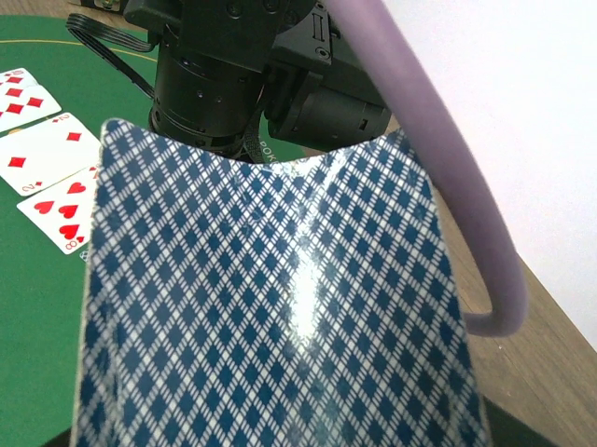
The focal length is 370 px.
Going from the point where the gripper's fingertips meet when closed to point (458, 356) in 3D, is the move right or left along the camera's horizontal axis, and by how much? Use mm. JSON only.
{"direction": "right", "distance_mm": 21}

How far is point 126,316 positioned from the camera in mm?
46

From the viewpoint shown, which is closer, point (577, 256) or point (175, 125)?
point (175, 125)

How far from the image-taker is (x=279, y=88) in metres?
0.196

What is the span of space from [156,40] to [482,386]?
467 mm

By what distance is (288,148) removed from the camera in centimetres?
45.9

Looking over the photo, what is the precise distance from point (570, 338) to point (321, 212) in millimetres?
633

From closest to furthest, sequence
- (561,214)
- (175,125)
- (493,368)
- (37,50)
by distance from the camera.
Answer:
(175,125)
(37,50)
(493,368)
(561,214)

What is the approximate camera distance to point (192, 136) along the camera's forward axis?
0.669 feet

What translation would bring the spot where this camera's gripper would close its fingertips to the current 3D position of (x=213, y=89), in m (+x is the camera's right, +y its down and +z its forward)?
(-0.043, -0.101, 0.086)

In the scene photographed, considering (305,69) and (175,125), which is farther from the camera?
(175,125)

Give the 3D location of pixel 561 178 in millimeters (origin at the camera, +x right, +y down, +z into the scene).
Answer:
(358, -61, 488)

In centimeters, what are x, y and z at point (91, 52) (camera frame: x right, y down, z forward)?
(-22.8, -19.0, 40.0)

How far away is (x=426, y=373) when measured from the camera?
0.168ft

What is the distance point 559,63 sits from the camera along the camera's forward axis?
1.450ft

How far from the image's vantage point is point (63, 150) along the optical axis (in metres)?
0.336

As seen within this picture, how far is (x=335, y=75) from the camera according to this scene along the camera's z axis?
18.6 cm

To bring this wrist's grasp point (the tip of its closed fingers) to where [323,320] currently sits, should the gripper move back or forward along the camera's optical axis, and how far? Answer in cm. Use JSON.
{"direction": "back", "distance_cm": 4.1}

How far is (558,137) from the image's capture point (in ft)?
1.548

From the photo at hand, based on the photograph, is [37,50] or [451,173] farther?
[37,50]

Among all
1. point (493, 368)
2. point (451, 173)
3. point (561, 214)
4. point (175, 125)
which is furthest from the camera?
point (561, 214)

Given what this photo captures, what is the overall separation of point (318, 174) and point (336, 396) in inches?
1.37

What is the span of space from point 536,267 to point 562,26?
0.333 metres

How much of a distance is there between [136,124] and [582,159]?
54.3 centimetres

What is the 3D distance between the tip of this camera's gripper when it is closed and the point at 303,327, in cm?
4.5

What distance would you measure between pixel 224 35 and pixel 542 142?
49.9 cm

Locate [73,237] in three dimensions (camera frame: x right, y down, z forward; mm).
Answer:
(-189, 12, 305)
